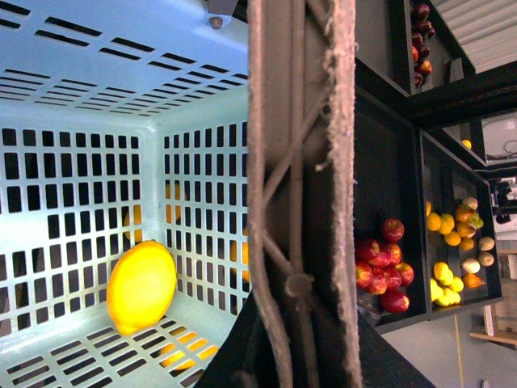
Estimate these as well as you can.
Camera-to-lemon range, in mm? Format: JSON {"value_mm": 304}
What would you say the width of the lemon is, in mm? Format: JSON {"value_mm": 62}
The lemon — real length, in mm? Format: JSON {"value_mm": 89}
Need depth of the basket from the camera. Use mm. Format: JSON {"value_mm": 200}
